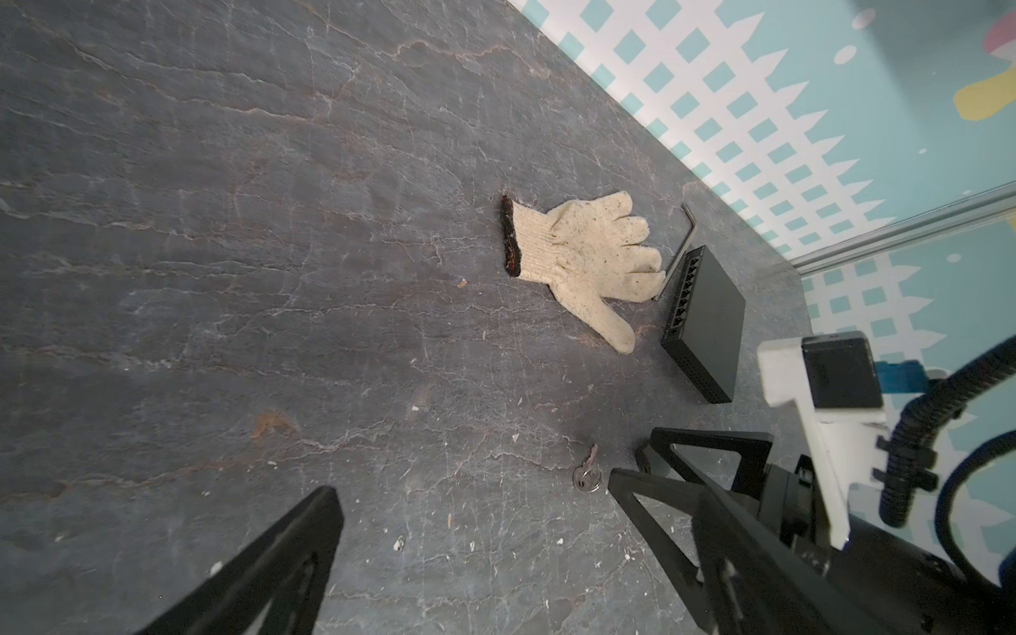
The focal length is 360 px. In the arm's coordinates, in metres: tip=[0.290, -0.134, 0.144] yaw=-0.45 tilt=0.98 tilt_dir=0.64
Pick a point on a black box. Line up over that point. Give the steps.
Black box: pixel (700, 342)
Going straight down, the gripper lands at: (372, 481)
Error right in the picture ≈ 0.320 m
Error up in the picture ≈ 0.118 m
Picture right, in the arm's axes = (cos(yaw), sin(yaw)) = (cos(-0.45), sin(-0.45)) = (0.900, -0.435)
Picture up, in the arm's axes = (-sin(yaw), cos(yaw)) = (0.435, 0.900)
Move = error right * picture right + error up * picture up = 0.320 * (0.900, -0.435) + 0.118 * (0.435, 0.900) = (0.339, -0.033) m
New position = tip + move = (0.290, -0.134) + (0.339, -0.033) = (0.629, -0.167) m
Length of the move = sqrt(0.339^2 + (-0.033)^2) = 0.341 m
Already lined up (within 0.02 m)? 0.341 >= 0.02, so no
